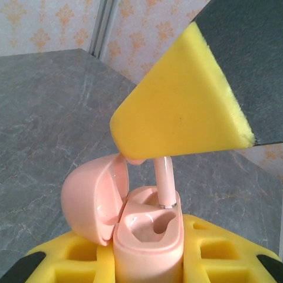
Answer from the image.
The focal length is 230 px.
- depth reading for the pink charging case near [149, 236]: 0.07 m
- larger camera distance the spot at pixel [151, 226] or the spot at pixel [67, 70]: the spot at pixel [67, 70]
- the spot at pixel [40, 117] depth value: 0.44 m
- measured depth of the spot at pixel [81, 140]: 0.43 m
